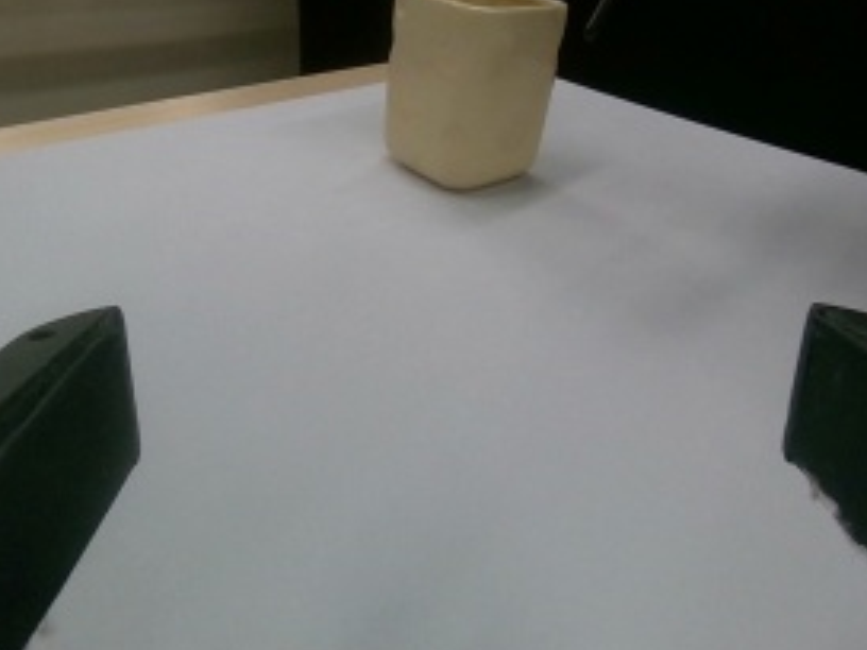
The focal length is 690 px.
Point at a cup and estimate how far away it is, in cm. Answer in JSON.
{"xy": [479, 30], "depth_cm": 37.2}
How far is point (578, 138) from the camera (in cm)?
53.6
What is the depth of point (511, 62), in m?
0.39
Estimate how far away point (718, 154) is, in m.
0.54
